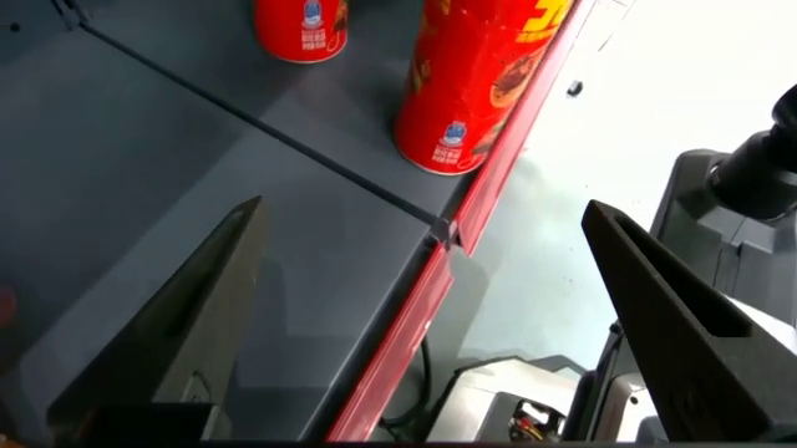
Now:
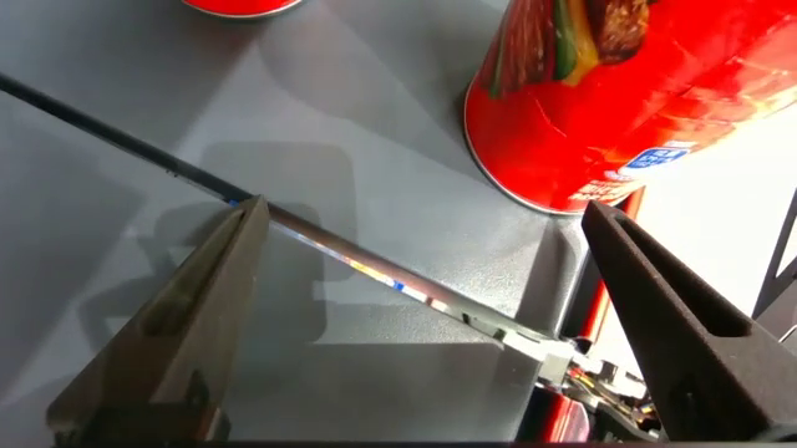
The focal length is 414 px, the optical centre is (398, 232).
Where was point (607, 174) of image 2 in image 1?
[447, 146]
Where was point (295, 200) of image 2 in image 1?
[302, 156]
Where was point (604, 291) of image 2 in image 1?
[454, 211]
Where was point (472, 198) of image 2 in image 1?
[392, 164]
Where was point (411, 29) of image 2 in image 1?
[369, 87]
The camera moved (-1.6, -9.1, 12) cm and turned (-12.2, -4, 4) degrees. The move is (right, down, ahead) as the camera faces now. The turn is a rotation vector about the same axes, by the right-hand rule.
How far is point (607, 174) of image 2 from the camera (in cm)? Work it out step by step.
Same point in image 1: (447, 146)
Lens distortion: small
With the camera's turn undone = (447, 146) rotated by (12.2, 4, -4) degrees = (471, 42)
Disparity in x = 471 − 607 = -136 px
Pixels from centre = 471 − 398 = 73 px
Depth = (focal length × move right − pixels from centre × move ahead) / disparity = (414 × (-1.6) − 73 × 12) / (-136) = (-662.4 − 876) / (-136) = -1538.4 / (-136) = 11.3 cm
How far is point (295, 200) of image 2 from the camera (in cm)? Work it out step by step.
Same point in image 1: (302, 156)
Lens distortion: small
With the camera's turn undone = (302, 156) rotated by (12.2, 4, -4) degrees = (319, 68)
Disparity in y = 68 − 200 = -132 px
Pixels from centre = 68 − 232 = -164 px
Depth = (focal length × move down − pixels from centre × move ahead) / disparity = (414 × (-9.1) − (-164) × 12) / (-132) = (-3767.4 − (-1968)) / (-132) = -1799.4 / (-132) = 13.6 cm
